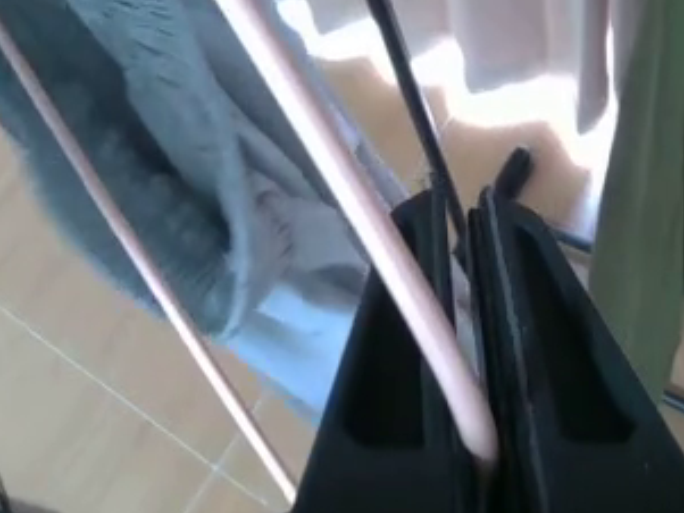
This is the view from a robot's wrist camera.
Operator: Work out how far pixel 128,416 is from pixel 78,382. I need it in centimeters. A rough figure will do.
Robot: 12 cm.
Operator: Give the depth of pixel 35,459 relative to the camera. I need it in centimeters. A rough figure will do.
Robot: 128 cm.
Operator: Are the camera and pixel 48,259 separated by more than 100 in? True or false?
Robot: False.
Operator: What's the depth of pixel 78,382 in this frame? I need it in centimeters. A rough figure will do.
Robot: 131 cm.
